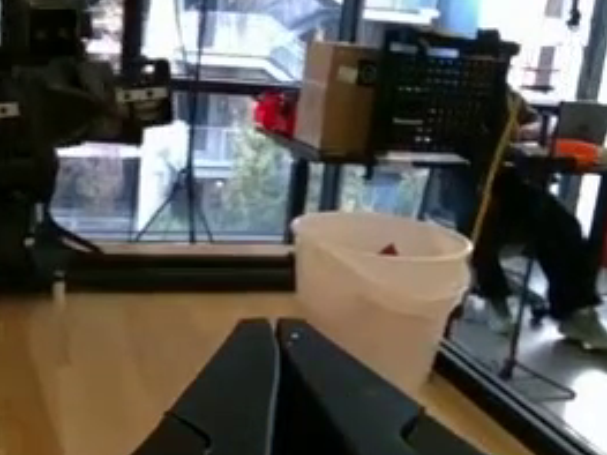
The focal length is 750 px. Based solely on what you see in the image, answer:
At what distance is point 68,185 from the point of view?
3728 millimetres

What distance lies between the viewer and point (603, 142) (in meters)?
3.139

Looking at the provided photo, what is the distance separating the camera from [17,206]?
69.8 cm

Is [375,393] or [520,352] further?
[520,352]

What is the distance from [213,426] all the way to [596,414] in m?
2.825

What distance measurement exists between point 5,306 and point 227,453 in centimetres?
67.6

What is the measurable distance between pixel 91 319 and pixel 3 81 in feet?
0.753

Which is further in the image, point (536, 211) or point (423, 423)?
point (536, 211)

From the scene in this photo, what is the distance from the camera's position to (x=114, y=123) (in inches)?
22.43

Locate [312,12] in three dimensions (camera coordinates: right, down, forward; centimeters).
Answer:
(3.5, -108.3, 382.2)

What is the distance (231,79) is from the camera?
379.0 centimetres

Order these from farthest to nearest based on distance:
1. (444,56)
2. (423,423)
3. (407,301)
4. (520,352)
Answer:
(520,352)
(444,56)
(407,301)
(423,423)

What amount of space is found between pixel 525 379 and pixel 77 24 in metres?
2.577

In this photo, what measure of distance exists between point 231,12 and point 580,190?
5.972ft

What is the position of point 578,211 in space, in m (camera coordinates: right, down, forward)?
(1.175, -0.070, 3.429)

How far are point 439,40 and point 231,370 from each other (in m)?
2.493

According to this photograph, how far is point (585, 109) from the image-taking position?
3.114m

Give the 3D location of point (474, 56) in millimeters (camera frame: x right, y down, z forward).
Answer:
(541, -552, 2510)

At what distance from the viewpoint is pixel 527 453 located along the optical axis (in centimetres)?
54.5

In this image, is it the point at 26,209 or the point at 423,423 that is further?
the point at 26,209

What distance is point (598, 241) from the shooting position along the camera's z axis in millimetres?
3342

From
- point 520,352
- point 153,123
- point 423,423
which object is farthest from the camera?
point 520,352

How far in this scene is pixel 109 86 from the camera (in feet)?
1.854
